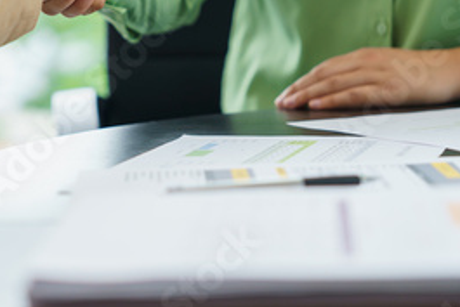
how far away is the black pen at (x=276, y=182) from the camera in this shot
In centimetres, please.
82.2 centimetres
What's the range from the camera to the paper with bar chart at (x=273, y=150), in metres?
0.955 metres
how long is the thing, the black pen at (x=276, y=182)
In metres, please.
0.137 metres
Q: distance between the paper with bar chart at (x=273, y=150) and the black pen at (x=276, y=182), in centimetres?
13.5 centimetres
